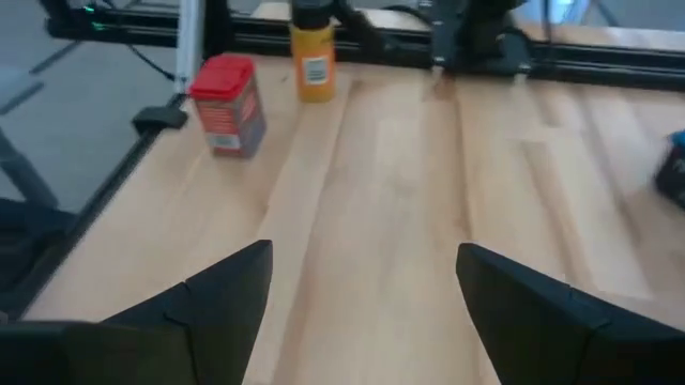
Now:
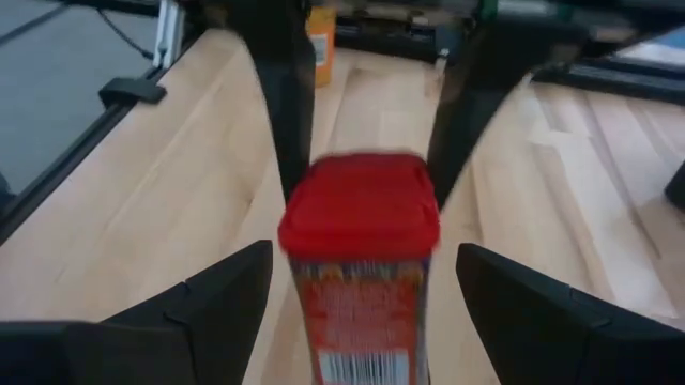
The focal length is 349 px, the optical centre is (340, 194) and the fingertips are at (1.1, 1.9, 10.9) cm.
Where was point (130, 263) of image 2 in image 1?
[166, 270]
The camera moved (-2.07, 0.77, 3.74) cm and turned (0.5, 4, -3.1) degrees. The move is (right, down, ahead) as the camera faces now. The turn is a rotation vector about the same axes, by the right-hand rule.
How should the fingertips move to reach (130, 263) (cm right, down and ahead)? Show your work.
In image 1: (166, 270)
Lens distortion: small
With the camera's turn undone = (166, 270) rotated by (-0.5, -4, 3.1) degrees = (130, 266)
Shift in y = 266 - 263 = 3 px, too small to triangulate
Estimated depth ≈ 23.3 cm
Right of the camera ≈ -14.2 cm
Down from the camera ≈ 4.7 cm
From the fingertips = (right, down, depth) - fingertips = (-14.2, 4.7, 23.3) - (1.1, 1.9, 10.9) = (-15.3, 2.8, 12.4) cm
Would closing now pinch that exact spot? no
